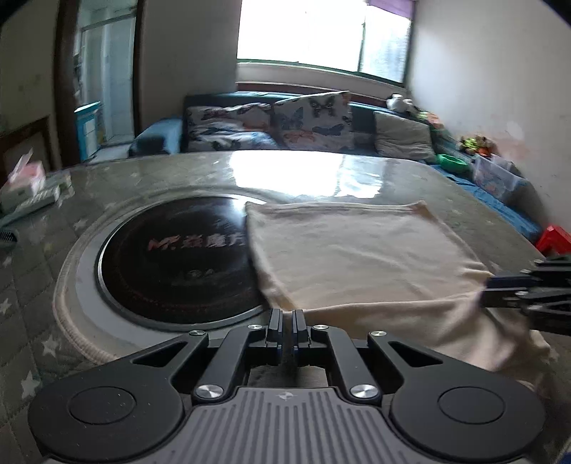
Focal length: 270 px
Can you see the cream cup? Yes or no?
no
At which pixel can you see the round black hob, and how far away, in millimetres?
[171, 257], 248 mm
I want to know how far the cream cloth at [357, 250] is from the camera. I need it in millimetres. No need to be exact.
273
